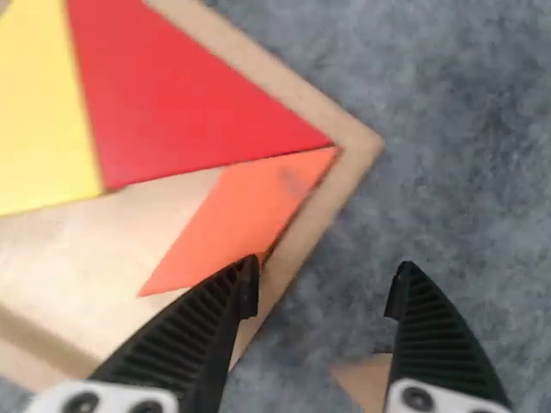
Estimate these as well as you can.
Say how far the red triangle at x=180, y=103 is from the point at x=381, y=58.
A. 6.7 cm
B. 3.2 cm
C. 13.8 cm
A.
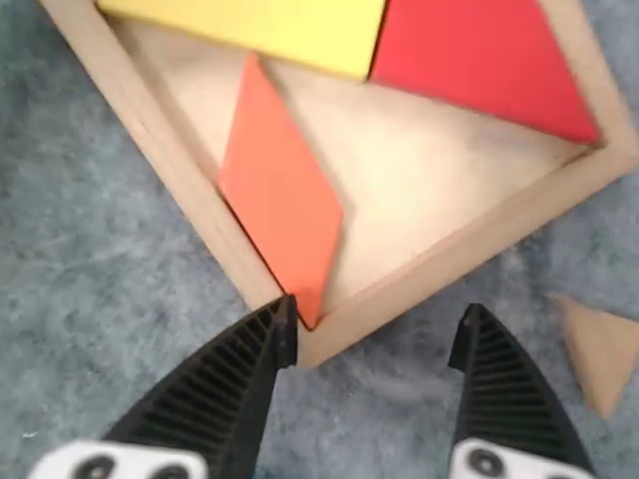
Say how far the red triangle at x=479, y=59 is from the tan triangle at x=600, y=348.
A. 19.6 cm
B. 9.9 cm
B.
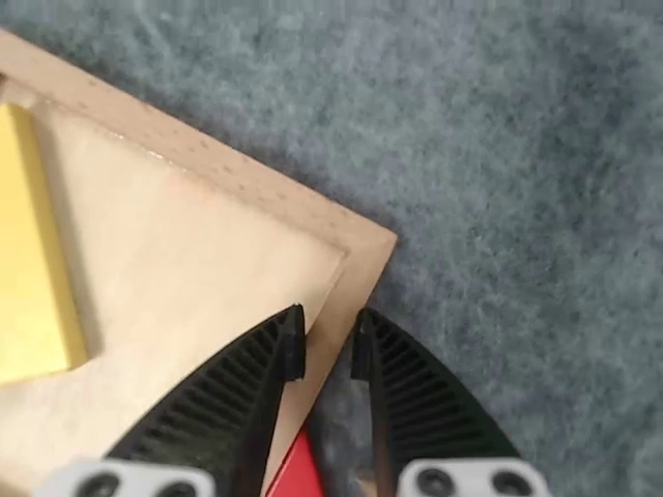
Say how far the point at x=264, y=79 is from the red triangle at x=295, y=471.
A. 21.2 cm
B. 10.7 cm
B.
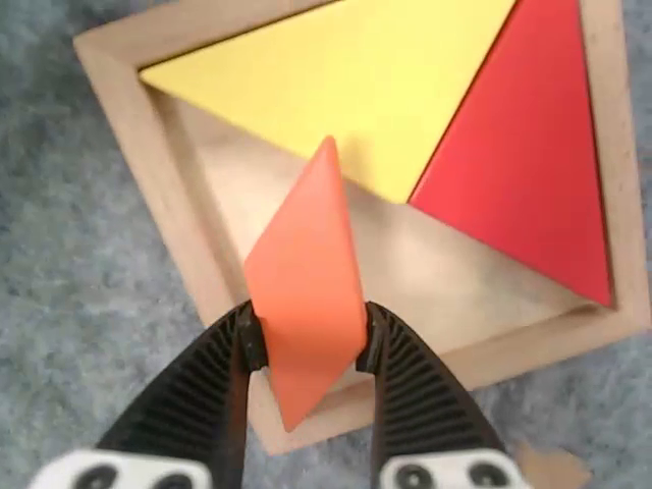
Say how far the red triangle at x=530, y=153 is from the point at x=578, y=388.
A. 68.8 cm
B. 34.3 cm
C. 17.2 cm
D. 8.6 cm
D.
